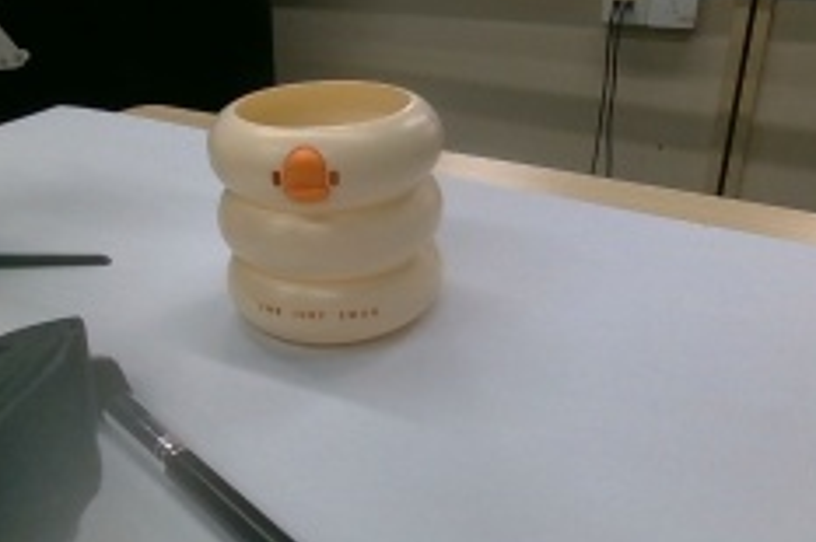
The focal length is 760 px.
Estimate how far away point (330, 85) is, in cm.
36.9
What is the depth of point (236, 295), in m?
0.35
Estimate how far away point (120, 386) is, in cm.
29.9
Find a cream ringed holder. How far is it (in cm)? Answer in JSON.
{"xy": [320, 201], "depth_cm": 29.8}
